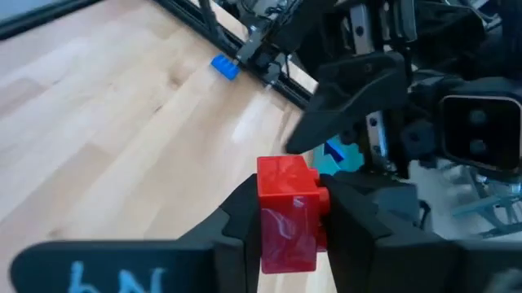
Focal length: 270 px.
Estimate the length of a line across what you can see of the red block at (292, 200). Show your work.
True size ≈ 4.5 cm
Opposite edges: (291, 155), (296, 271)
Size in pixels = sqrt((296 - 291)^2 + (271 - 155)^2) = 116 px
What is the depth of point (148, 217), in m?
0.38
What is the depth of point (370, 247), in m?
0.06
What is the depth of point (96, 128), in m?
0.41
